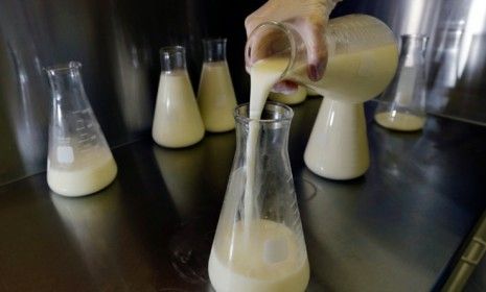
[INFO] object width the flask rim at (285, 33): 4.7 cm
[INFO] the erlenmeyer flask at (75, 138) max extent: 17.7 cm
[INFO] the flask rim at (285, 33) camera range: 49.7 cm
